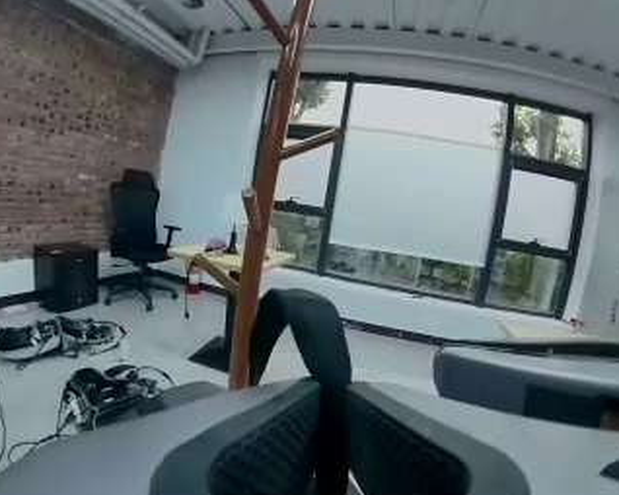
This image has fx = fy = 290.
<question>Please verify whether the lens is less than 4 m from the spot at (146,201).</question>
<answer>Yep.</answer>
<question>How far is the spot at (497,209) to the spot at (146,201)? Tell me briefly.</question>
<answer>Just about 3.4 m.</answer>
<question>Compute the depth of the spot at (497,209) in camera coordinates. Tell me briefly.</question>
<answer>2.5 m.</answer>
